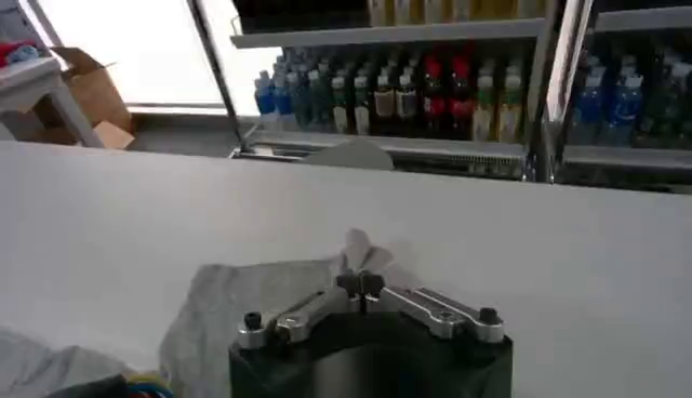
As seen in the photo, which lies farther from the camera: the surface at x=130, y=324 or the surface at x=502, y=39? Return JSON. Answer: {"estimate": "surface at x=502, y=39"}
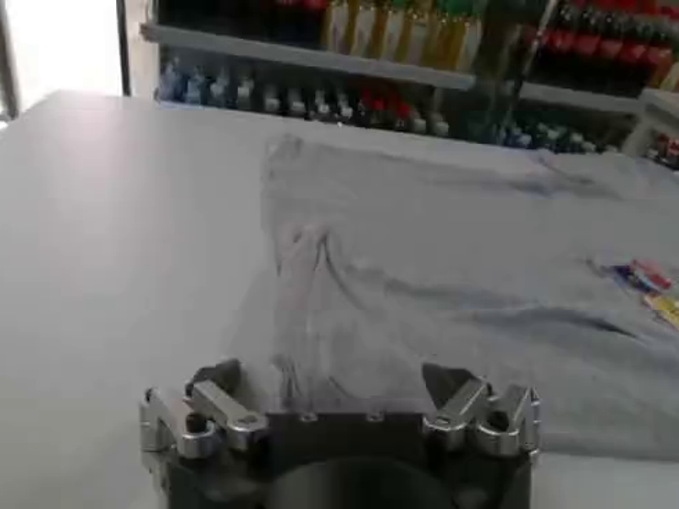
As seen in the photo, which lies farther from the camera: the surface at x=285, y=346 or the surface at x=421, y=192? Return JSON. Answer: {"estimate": "surface at x=421, y=192"}
